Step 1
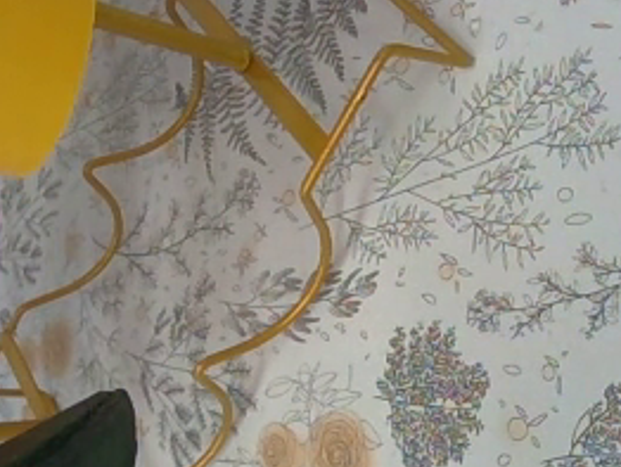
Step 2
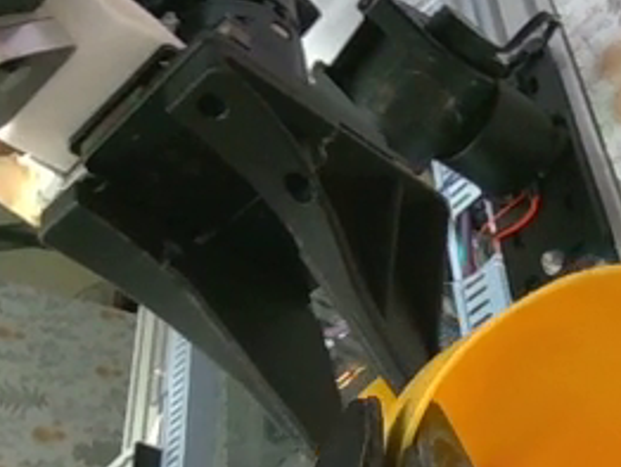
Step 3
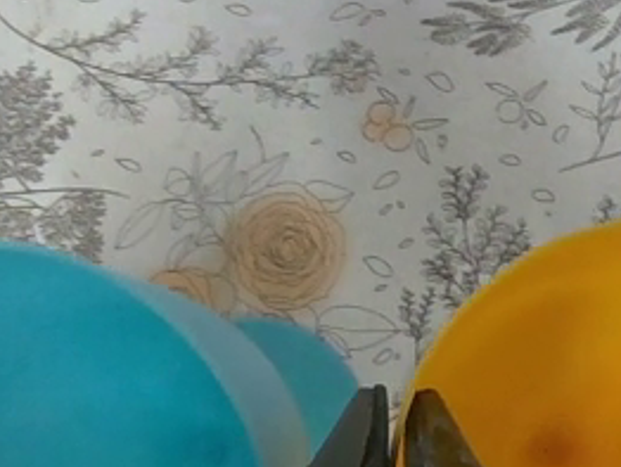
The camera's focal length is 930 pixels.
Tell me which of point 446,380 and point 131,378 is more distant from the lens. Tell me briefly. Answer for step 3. Point 131,378 is more distant.
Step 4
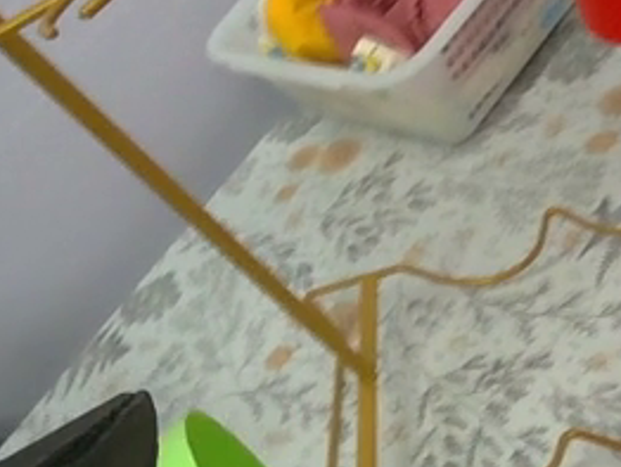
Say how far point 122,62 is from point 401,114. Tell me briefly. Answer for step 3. Approximately 0.095 metres.
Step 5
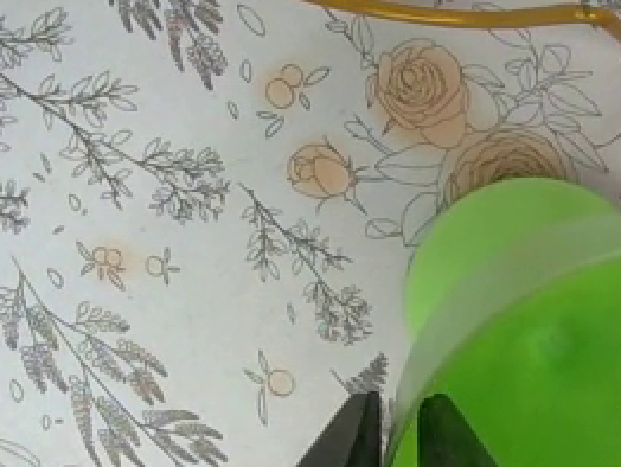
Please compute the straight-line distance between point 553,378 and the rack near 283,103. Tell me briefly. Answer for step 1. They're about 0.159 metres apart.
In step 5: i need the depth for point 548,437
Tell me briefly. Point 548,437 sits about 0.189 metres away.
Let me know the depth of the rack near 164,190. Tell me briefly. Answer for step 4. Its depth is about 0.413 metres.
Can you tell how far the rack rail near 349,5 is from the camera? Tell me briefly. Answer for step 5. Close to 0.271 metres.
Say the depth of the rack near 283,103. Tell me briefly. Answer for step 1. It's 0.396 metres away.
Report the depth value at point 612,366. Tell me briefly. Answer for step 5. It's about 0.188 metres away.
